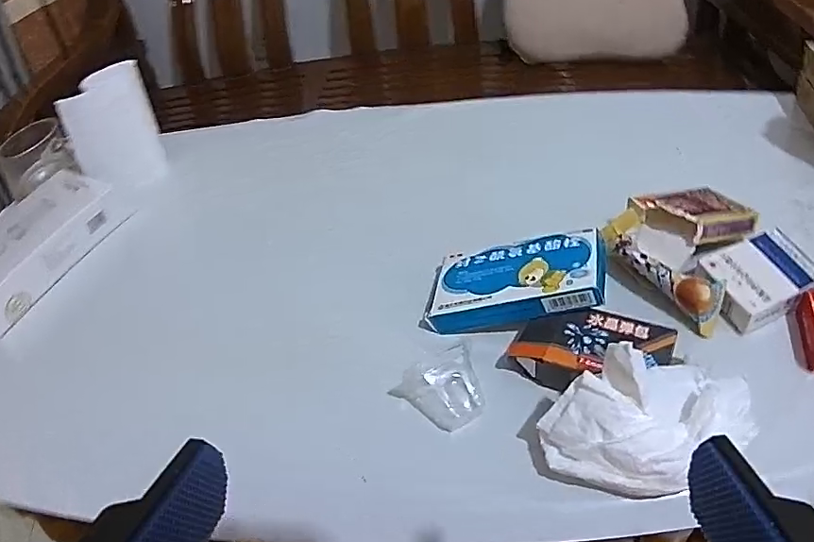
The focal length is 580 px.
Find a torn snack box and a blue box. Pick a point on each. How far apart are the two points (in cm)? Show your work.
Torn snack box: at (668, 248), depth ≈ 40.2 cm
Blue box: at (517, 279), depth ≈ 36.0 cm
Offset across the image ≈ 11.8 cm
Depth offset = 40.2 − 36.0 = 4.2 cm
Total distance = √(offset across the image² + depth offset²) = √(11.8² + 4.2²) = 12.5 cm
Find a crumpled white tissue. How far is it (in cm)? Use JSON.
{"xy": [639, 422], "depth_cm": 27.8}
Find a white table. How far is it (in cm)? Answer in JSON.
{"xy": [235, 305], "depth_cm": 41.5}
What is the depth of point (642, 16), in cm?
114.8
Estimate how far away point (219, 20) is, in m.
1.304
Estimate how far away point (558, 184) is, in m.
0.492
